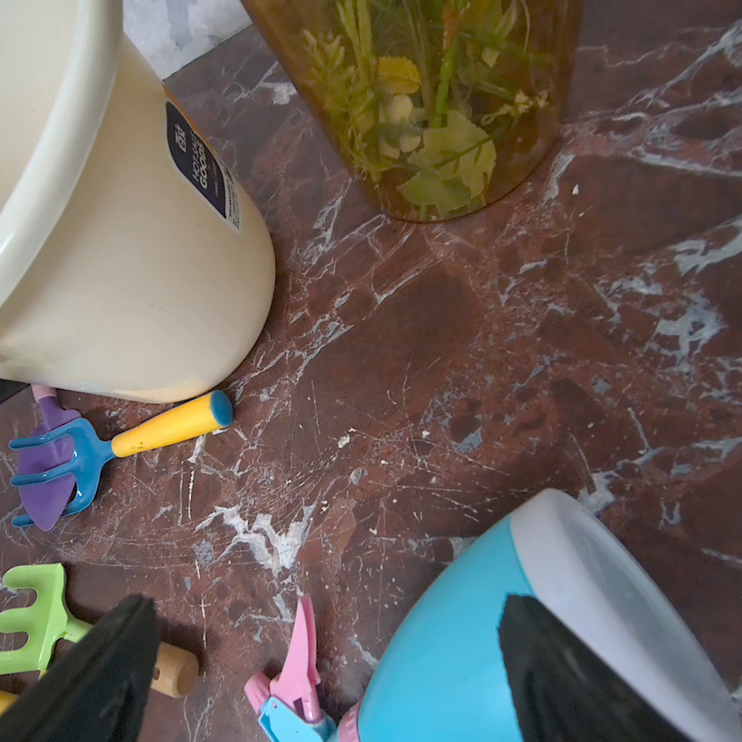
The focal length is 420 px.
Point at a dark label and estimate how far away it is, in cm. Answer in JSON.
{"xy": [193, 158], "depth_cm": 21.8}
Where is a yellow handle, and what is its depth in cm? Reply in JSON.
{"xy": [201, 415], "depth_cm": 29.4}
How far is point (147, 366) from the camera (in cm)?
24.9
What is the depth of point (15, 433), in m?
0.418
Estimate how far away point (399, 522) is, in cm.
24.4
